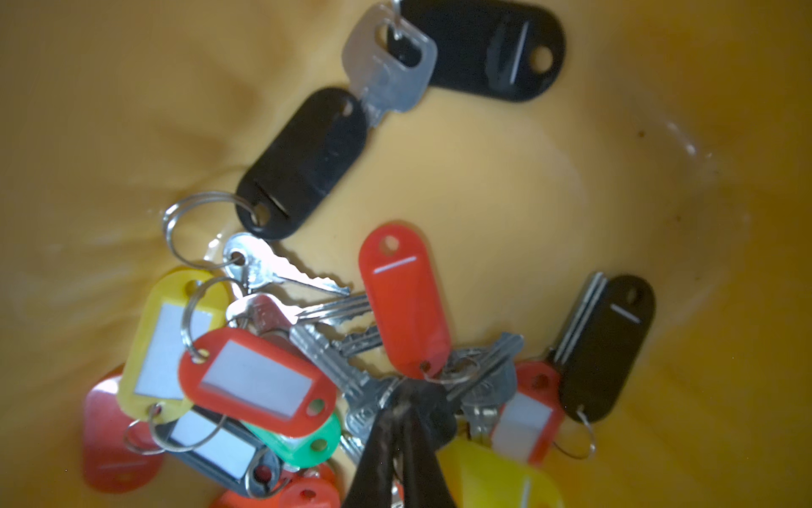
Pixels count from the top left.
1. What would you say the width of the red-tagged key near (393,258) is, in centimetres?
Roughly 2.1 centimetres.
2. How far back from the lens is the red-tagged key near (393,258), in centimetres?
Roughly 8.9 centimetres.
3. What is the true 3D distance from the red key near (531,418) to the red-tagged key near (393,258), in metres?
Roughly 0.068 metres.
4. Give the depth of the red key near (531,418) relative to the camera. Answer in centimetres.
Roughly 9.5 centimetres.
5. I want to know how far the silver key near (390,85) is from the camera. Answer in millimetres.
Roughly 81 millimetres.
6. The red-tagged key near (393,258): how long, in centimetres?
Roughly 4.7 centimetres.
